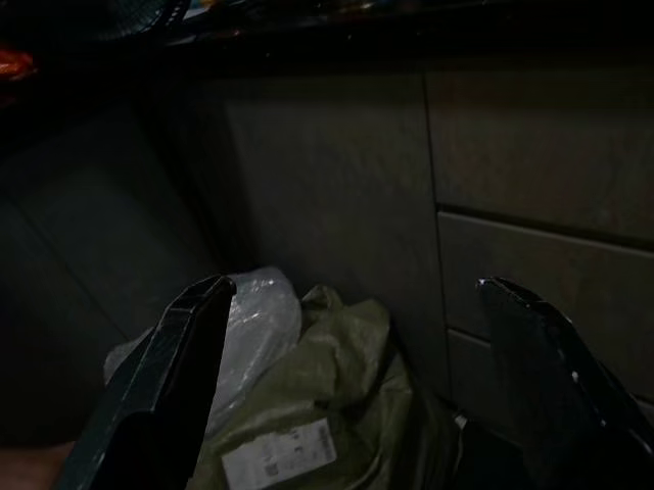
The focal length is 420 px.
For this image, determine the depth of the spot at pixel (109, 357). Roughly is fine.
0.65 metres

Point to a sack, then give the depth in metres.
(337, 408), 0.54 metres

